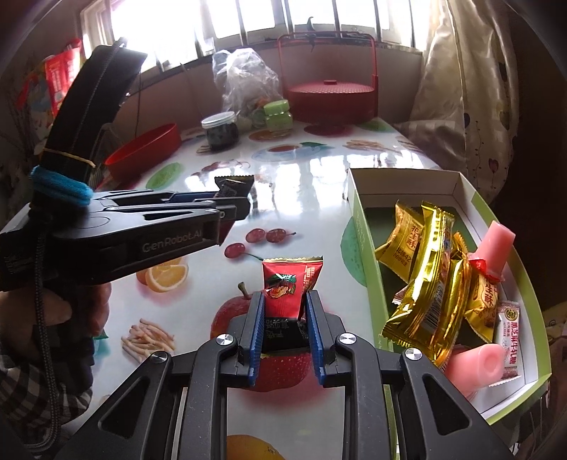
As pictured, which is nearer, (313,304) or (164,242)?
(164,242)

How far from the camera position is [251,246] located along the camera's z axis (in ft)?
0.669

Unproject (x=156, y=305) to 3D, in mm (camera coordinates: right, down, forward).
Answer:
(-117, 60, 172)

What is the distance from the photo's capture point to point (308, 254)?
188 mm

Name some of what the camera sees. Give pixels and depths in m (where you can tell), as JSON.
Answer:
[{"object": "green-edged box", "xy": [358, 212]}, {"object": "gold sachet", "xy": [402, 239], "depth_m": 0.151}]

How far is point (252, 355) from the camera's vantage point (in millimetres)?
72

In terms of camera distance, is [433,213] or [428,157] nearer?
[433,213]

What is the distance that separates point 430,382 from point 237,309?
0.141 metres

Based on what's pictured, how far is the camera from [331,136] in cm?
35.4

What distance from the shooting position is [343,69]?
47.3 centimetres

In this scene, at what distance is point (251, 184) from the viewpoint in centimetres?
17.3

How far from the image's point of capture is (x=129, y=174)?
382 mm

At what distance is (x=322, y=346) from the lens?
74mm

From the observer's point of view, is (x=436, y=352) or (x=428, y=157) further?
(x=428, y=157)

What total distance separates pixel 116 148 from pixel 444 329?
913 millimetres

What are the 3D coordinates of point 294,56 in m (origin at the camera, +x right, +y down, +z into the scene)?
(0.033, -0.517, 0.446)

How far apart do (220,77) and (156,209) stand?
495 mm

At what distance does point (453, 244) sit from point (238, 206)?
0.177 meters
